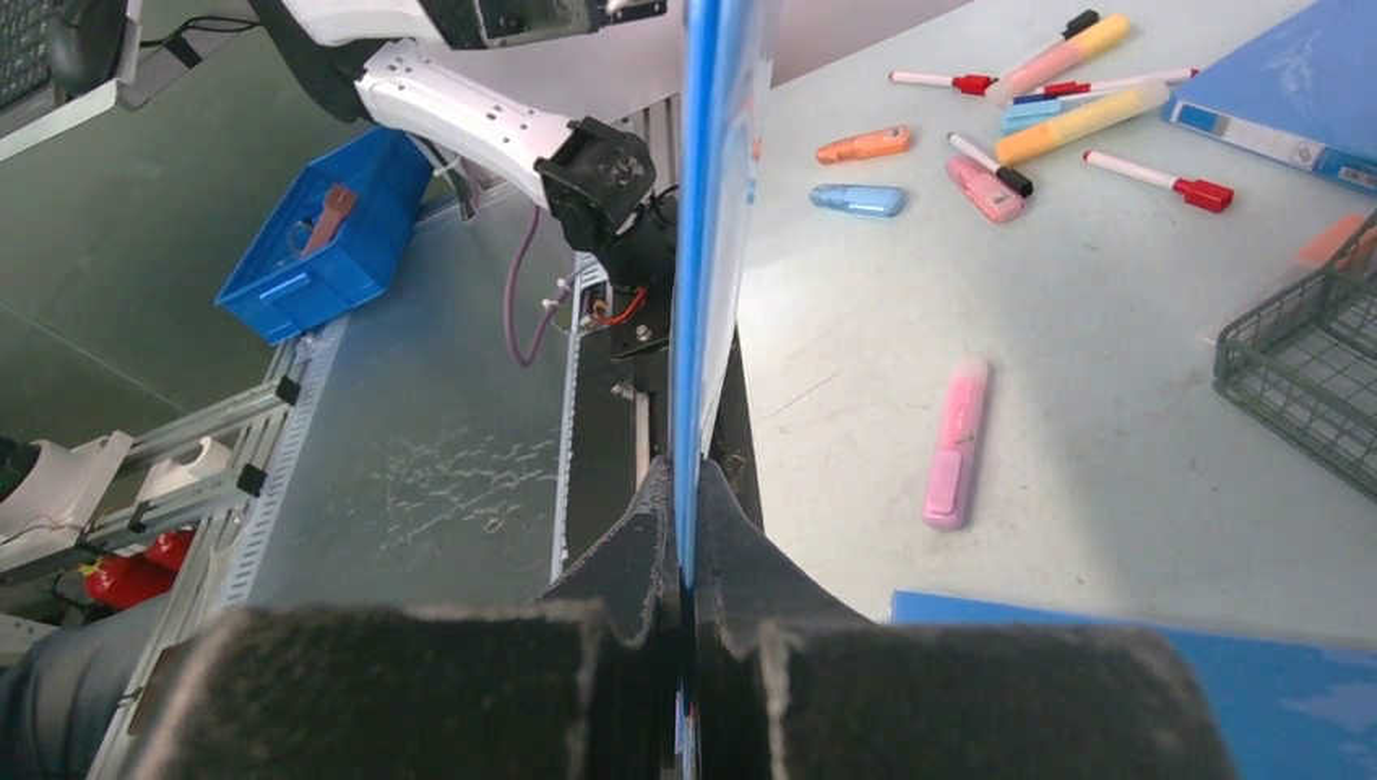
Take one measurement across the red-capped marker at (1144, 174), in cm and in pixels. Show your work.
True span: about 10.4 cm
Edges: (1084, 154), (1230, 203)
Span in pixels = sqrt((1230 - 1084)^2 + (203 - 154)^2) = 154 px
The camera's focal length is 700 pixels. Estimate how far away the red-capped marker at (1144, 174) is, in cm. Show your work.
Depth = focal length * true span / span in pixels = 700 * 10.4 / 154 = 47.3 cm
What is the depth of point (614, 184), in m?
0.54
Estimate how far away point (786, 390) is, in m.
0.52
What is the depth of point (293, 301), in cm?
84.7
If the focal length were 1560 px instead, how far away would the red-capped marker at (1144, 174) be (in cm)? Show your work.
Depth = focal length * true span / span in pixels = 1560 * 10.4 / 154 = 105.4 cm
